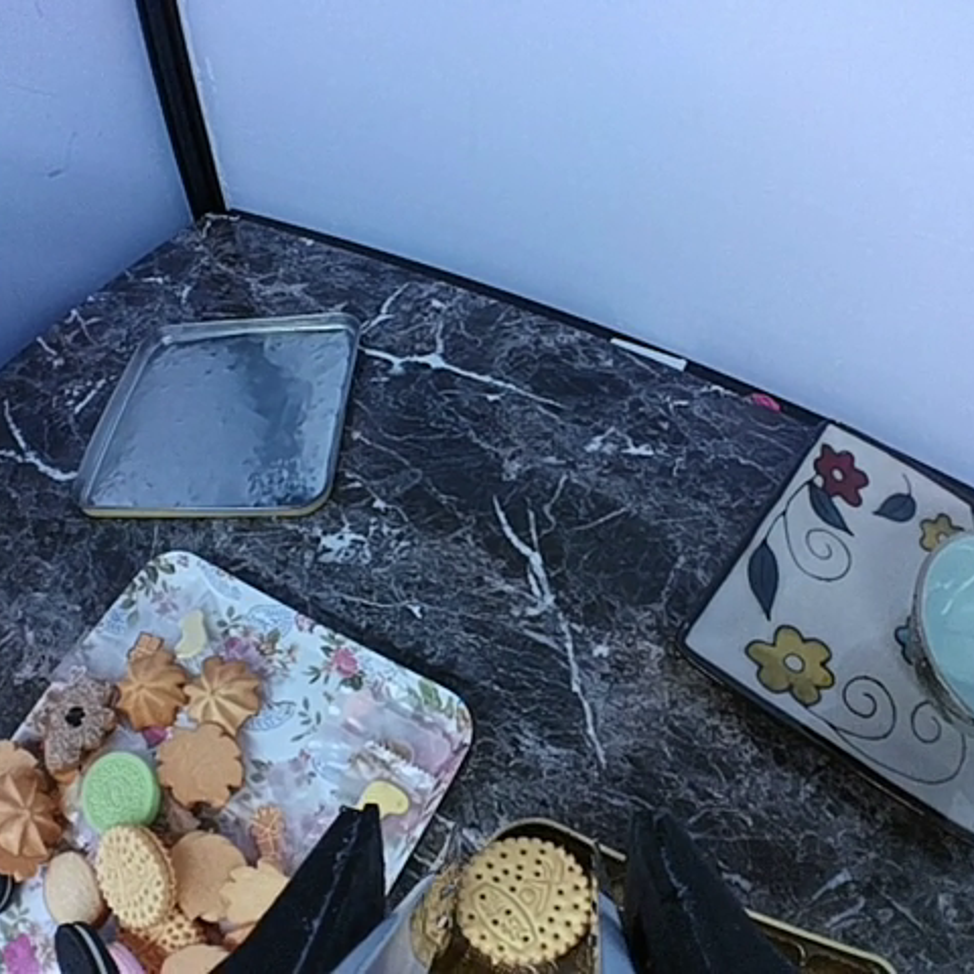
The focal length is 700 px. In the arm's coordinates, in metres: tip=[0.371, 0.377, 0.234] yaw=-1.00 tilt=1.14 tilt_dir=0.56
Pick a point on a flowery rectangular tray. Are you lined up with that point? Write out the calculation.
Flowery rectangular tray: at (348, 719)
Spot straight below the gripper: (505, 841)
Offset right in the picture: about -0.070 m
Offset up in the picture: about 0.096 m
Picture right, in the arm's axes = (cos(yaw), sin(yaw)) = (cos(-1.00), sin(-1.00)) = (0.540, -0.841)
Picture up, in the arm's axes = (-sin(yaw), cos(yaw)) = (0.841, 0.540)
Move = offset right * picture right + offset up * picture up = -0.070 * (0.540, -0.841) + 0.096 * (0.841, 0.540) = (0.043, 0.111) m
Target = tip + move = (0.371, 0.377) + (0.043, 0.111) = (0.414, 0.488) m
Length of the move = sqrt(0.043^2 + 0.111^2) = 0.119 m
Lined up (within 0.02 m)? 0.119 >= 0.02, so no
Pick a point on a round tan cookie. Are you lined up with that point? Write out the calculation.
Round tan cookie: at (136, 873)
Spot straight below the gripper: (505, 841)
Offset right in the picture: about -0.154 m
Offset up in the picture: about 0.007 m (measured in the arm's xy plane; from this camera angle, the point appears below the landing spot)
Picture right, in the arm's axes = (cos(yaw), sin(yaw)) = (cos(-1.00), sin(-1.00)) = (0.540, -0.841)
Picture up, in the arm's axes = (-sin(yaw), cos(yaw)) = (0.841, 0.540)
Move = offset right * picture right + offset up * picture up = -0.154 * (0.540, -0.841) + 0.007 * (0.841, 0.540) = (-0.077, 0.133) m
Target = tip + move = (0.371, 0.377) + (-0.077, 0.133) = (0.294, 0.510) m
Length of the move = sqrt((-0.077)^2 + 0.133^2) = 0.154 m
Lined up (within 0.02 m)? 0.154 >= 0.02, so no
